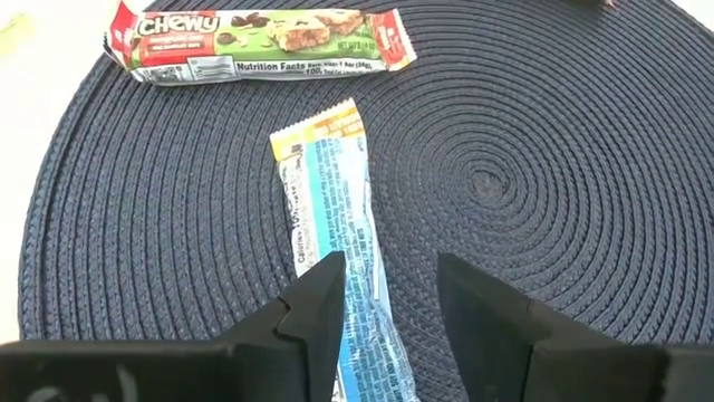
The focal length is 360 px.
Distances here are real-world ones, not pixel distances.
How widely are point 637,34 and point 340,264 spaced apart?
0.236 metres

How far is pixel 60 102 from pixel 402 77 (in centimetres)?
15.4

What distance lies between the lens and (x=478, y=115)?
0.177 m

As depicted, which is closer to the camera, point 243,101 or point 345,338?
point 345,338

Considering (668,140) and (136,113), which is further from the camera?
(668,140)

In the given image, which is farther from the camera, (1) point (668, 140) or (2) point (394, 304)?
(1) point (668, 140)

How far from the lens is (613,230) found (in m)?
0.163

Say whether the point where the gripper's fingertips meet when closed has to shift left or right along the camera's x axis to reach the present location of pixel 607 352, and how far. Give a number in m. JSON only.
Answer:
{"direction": "right", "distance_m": 0.020}

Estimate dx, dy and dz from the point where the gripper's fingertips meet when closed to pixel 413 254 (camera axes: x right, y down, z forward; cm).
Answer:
(1.2, 0.2, 3.9)

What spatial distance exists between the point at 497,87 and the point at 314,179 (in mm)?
113

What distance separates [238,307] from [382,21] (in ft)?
0.473

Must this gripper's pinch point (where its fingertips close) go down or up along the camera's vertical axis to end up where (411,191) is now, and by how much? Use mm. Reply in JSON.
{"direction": "up", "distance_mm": 24}

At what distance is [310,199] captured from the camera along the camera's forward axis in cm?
13.2

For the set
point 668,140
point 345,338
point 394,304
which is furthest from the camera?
point 668,140

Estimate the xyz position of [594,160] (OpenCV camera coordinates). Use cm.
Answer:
(11.5, -2.1, 17.6)

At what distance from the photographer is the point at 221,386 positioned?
37 millimetres

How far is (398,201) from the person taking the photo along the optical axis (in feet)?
0.510

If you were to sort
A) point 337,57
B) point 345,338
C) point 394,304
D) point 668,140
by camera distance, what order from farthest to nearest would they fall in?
1. point 668,140
2. point 337,57
3. point 394,304
4. point 345,338

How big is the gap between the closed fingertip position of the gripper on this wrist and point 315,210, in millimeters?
37

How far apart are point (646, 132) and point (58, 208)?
27.0cm

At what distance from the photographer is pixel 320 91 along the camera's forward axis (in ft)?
0.570

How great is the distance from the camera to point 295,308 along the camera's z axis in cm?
7.0

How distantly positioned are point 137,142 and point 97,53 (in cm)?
5.6

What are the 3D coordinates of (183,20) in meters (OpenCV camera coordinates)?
(-0.076, -0.080, 0.156)

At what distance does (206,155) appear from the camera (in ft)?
0.505

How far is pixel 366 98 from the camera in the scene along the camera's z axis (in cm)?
17.3

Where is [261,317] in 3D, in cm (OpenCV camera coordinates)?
(-1.8, 2.1, 6.6)
